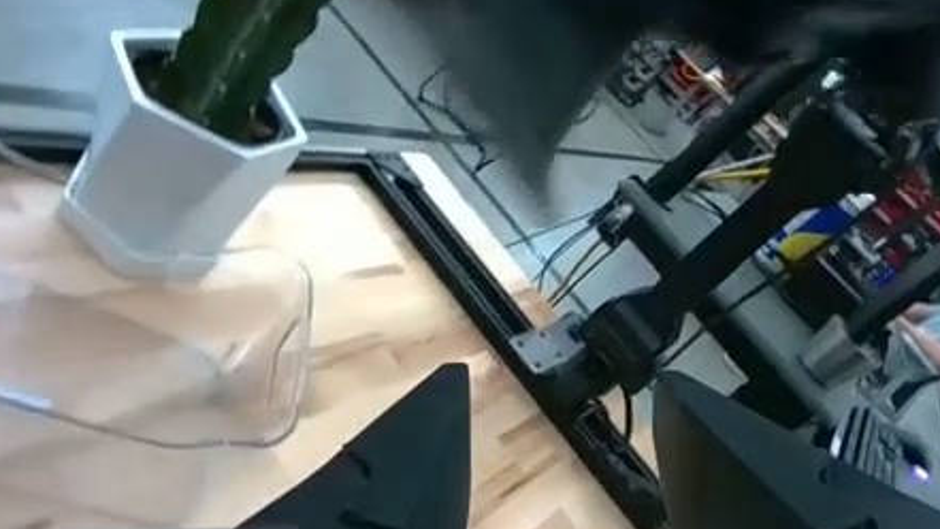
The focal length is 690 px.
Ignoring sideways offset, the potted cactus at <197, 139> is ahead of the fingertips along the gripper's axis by 35.9 centimetres.
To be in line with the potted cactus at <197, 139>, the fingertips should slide 21.7 centimetres to the left.
